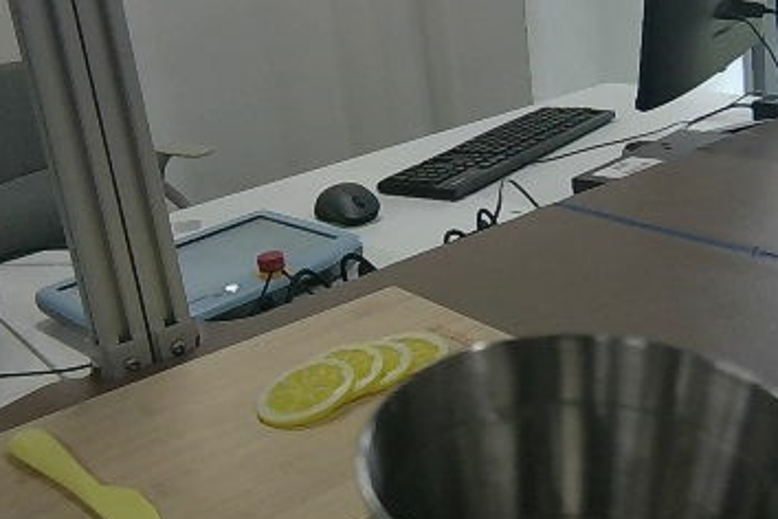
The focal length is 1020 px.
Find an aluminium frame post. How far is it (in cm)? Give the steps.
Location: (69, 36)
Opposite edges: (16, 36), (123, 11)
Size in the image = √((123 - 16)² + (36 - 11)²) = 110 px
Actual size ≈ 6.4 cm
Distance from the camera = focal length × actual size / size in the image = 1020 × 6.4 / 110 = 59.3 cm
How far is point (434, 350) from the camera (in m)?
0.63
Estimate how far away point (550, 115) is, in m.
1.68
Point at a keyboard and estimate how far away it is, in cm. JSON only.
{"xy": [499, 152], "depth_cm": 147.8}
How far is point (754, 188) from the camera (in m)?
0.94
